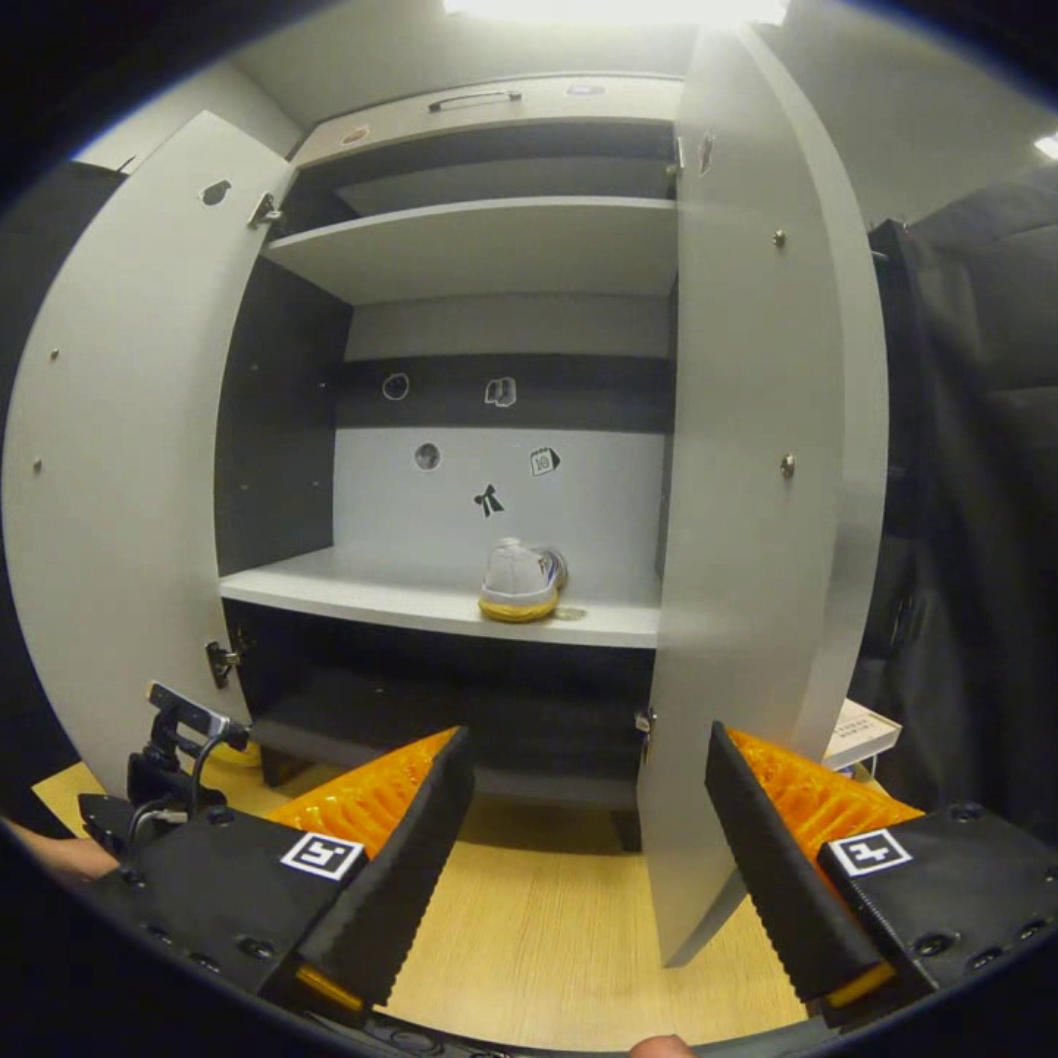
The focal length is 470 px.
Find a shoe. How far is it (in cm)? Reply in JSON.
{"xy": [523, 575], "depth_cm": 38.2}
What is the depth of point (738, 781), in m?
0.109
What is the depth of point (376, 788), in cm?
9.6
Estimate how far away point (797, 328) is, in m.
0.128
